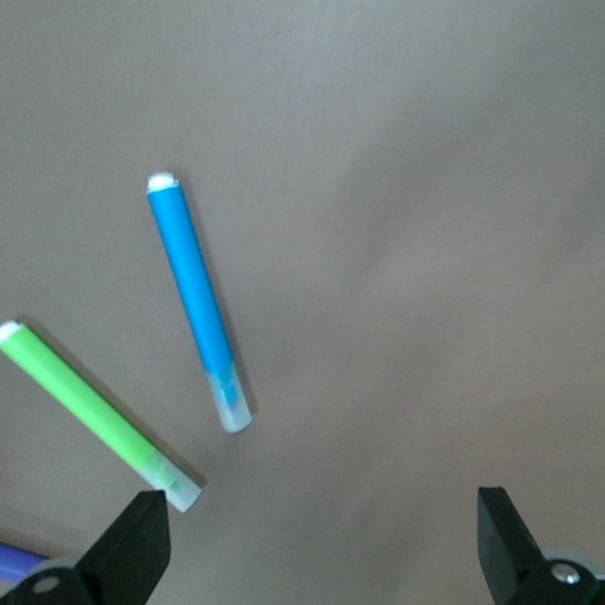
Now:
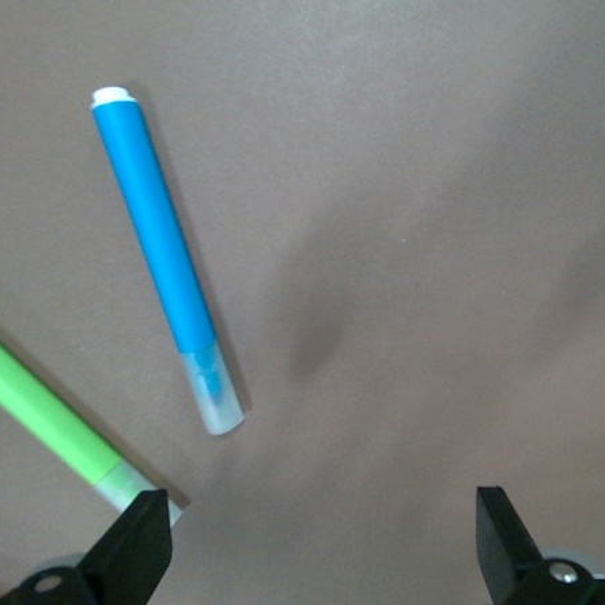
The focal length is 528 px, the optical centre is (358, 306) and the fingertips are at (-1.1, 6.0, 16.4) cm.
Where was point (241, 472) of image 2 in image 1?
[249, 461]
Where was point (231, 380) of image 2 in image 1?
[243, 392]
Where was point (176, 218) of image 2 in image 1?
[205, 271]
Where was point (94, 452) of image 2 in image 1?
[136, 444]
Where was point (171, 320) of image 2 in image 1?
[200, 347]
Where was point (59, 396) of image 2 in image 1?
[107, 400]
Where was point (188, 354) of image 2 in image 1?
[212, 373]
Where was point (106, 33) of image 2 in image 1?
[158, 130]
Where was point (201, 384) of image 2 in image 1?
[221, 394]
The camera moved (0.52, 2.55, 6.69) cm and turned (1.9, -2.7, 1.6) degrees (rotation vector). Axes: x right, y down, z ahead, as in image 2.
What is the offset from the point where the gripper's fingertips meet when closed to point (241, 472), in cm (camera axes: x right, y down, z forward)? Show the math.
Match in image 1: (249, 461)
Lens distortion: small
Corrected for the turn = (249, 461) rotated by (-1.9, 2.7, -1.6) degrees = (278, 481)
Disparity in x = 278 - 241 = 37 px
Pixels from centre = 278 - 358 = -80 px
Depth = (focal length · move right - pixels from centre · move ahead) / disparity = (528 · 0.52 - (-80) · 6.69) / 37 = (274.56 - (-535.2)) / 37 = 809.76 / 37 = 21.9 cm
Right of the camera = (x - centre x) · depth / focal length = (241 - 358) · 21.9 / 528 = -4.9 cm
Down from the camera = (y - centre y) · depth / focal length = (472 - 306) · 21.9 / 528 = 6.9 cm
Offset = (right, down, depth) - fingertips = (-4.9, 6.9, 21.9) - (-1.1, 6.0, 16.4) = (-3.8, 0.9, 5.5) cm
Would the fingertips close on that exact spot? no
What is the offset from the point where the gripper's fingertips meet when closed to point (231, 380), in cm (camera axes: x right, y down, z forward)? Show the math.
Match in image 1: (243, 392)
Lens distortion: small
Corrected for the turn = (243, 392) rotated by (-1.9, 2.7, -1.6) degrees = (271, 412)
Disparity in x = 271 - 231 = 40 px
Pixels from centre = 271 - 358 = -87 px
Depth = (focal length · move right - pixels from centre · move ahead) / disparity = (528 · 0.52 - (-87) · 6.69) / 40 = (274.56 - (-582.03)) / 40 = 856.59 / 40 = 21.4 cm
Right of the camera = (x - centre x) · depth / focal length = (231 - 358) · 21.4 / 528 = -5.1 cm
Down from the camera = (y - centre y) · depth / focal length = (380 - 306) · 21.4 / 528 = 3.0 cm
Offset = (right, down, depth) - fingertips = (-5.1, 3.0, 21.4) - (-1.1, 6.0, 16.4) = (-4.0, -3.0, 5.0) cm
Would the fingertips close on that exact spot? no
